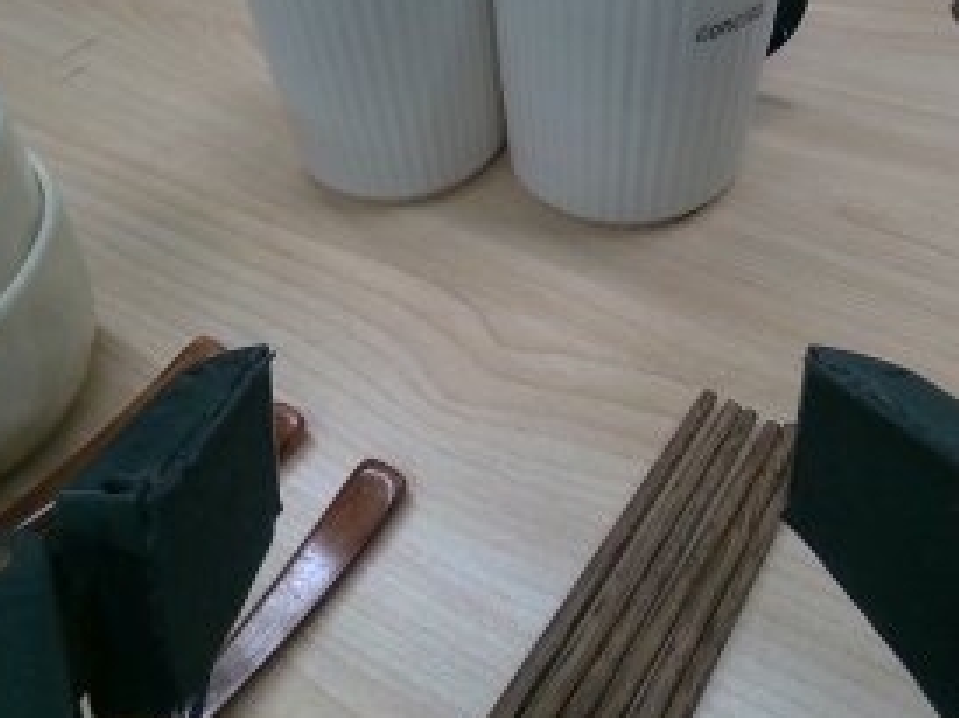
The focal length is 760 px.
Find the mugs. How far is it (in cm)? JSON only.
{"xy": [628, 54], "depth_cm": 21.0}
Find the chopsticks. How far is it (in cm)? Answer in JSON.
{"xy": [645, 597], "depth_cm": 18.0}
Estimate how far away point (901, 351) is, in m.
0.221
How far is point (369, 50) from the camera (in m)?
0.233
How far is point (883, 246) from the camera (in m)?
0.247
